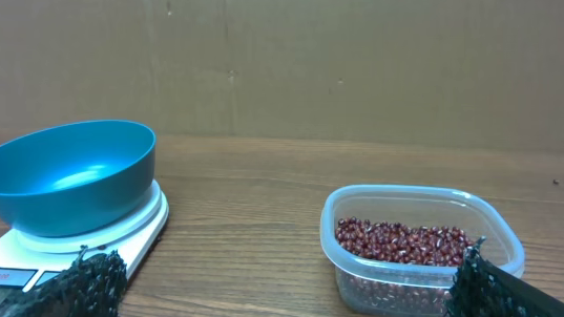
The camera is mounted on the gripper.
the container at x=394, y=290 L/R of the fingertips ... right
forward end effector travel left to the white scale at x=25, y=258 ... 17.4 centimetres
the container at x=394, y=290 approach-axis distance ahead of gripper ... 12.0 centimetres
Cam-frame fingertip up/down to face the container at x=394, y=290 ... down
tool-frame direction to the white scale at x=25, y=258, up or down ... down
